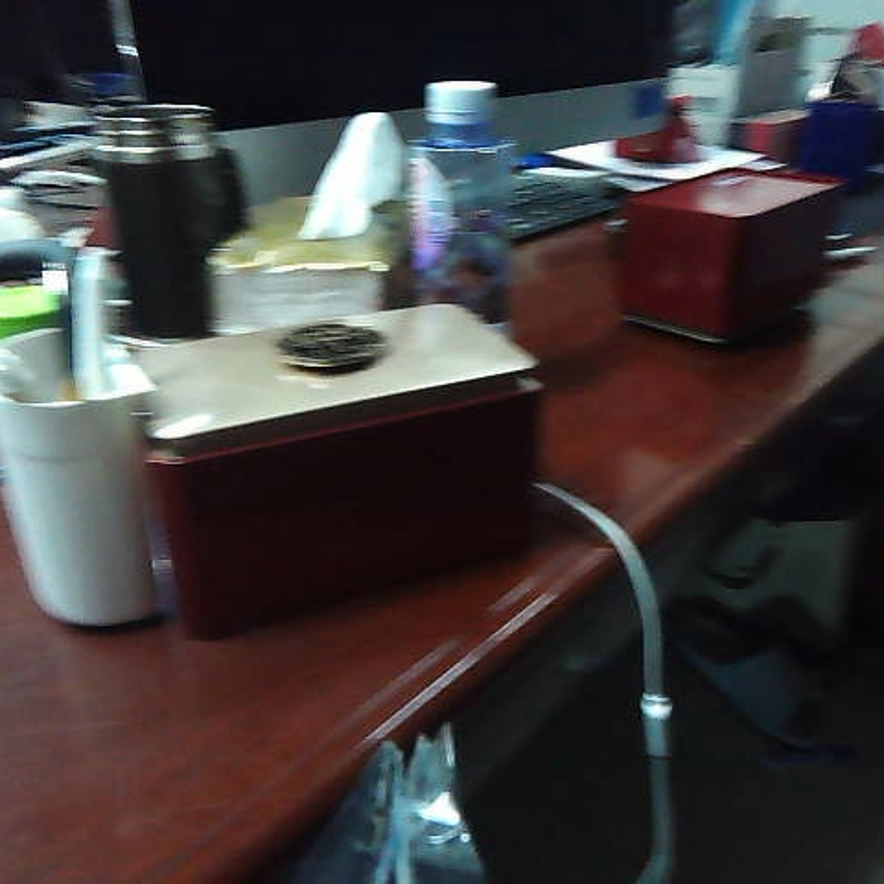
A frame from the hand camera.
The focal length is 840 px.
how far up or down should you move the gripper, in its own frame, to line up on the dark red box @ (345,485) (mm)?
103 millimeters down

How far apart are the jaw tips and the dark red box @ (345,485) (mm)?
About 233 millimeters

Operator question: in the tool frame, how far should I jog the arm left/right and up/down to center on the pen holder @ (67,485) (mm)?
142 millimeters to the left / 91 millimeters down

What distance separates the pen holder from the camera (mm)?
About 303 millimeters

